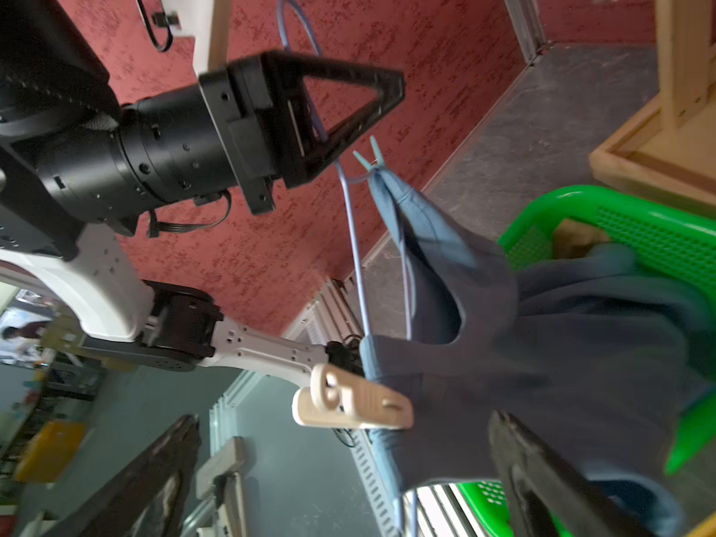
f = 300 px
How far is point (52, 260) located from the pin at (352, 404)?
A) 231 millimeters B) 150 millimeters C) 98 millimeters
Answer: A
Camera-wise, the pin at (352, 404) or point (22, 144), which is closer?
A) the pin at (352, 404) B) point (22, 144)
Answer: A
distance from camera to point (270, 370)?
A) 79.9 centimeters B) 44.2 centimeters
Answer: B
